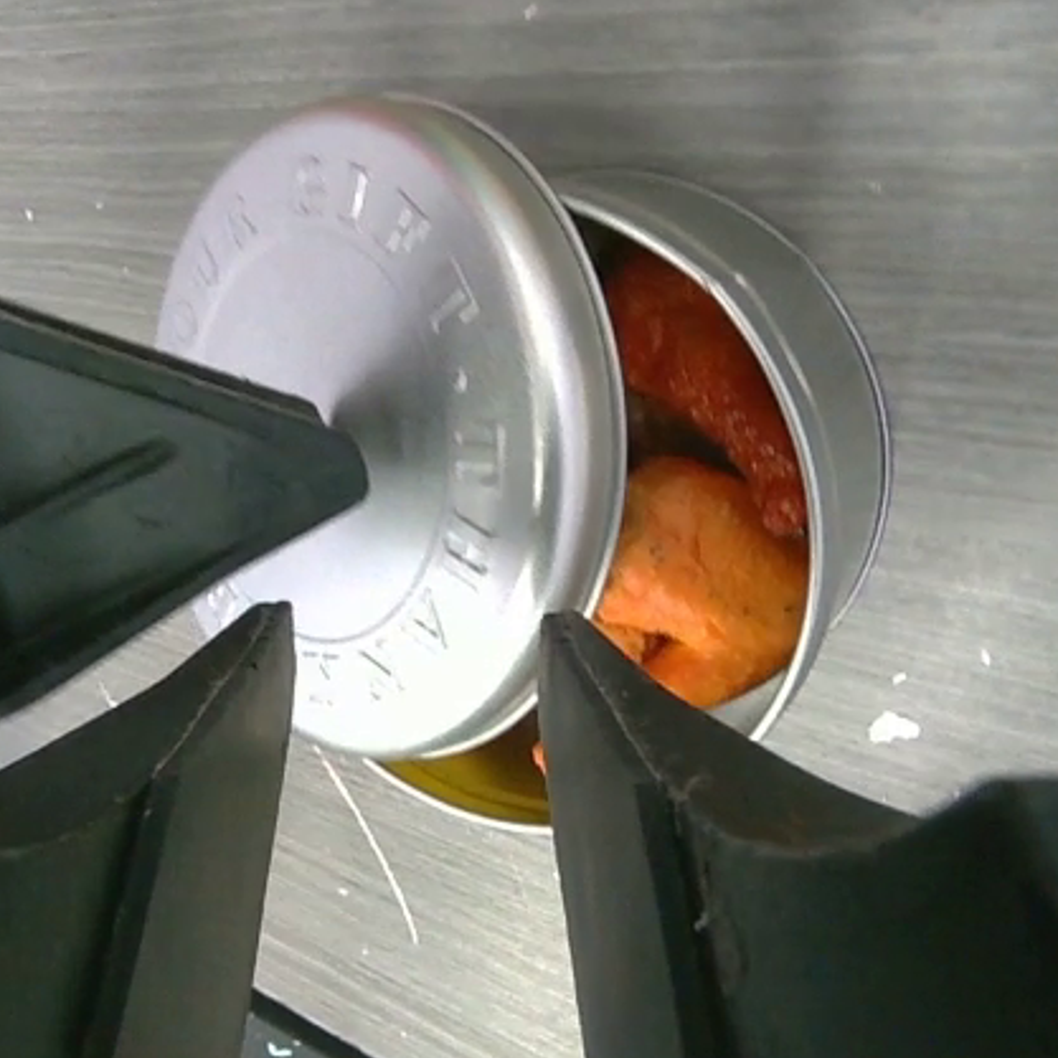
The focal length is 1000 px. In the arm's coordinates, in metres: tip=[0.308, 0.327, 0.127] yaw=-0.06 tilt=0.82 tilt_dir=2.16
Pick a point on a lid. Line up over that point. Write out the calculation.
Lid: at (381, 267)
Spot straight below the gripper: (496, 581)
Gap right in the image ≈ -0.028 m
Gap up in the image ≈ 0.051 m
Image right, in the arm's axes = (cos(yaw), sin(yaw)) = (cos(-0.06), sin(-0.06)) = (0.998, -0.060)
Image up, in the arm's axes = (-sin(yaw), cos(yaw)) = (0.060, 0.998)
Move = gap right · image right + gap up · image up = -0.028 · (0.998, -0.060) + 0.051 · (0.060, 0.998) = (-0.025, 0.053) m
New position = tip + move = (0.308, 0.327) + (-0.025, 0.053) = (0.283, 0.380) m
Length of the move = √((-0.025)² + 0.053²) = 0.059 m
Lined up already (within 0.02 m)? 0.059 ≥ 0.02, so no
